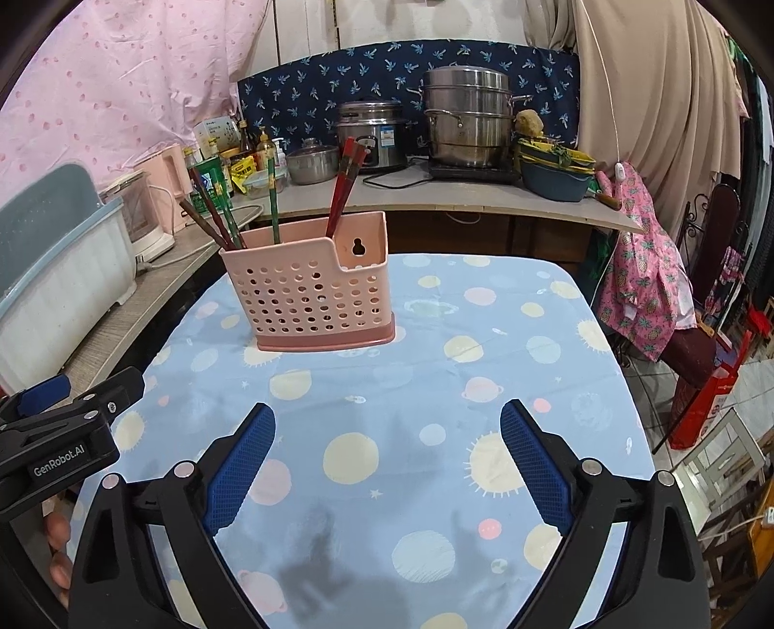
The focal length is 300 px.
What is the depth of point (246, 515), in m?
0.211
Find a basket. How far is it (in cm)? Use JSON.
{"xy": [313, 291], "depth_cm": 31.5}
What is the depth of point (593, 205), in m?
0.697
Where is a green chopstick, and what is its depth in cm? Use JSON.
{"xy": [272, 184], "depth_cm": 30.5}
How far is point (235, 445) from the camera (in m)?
0.080
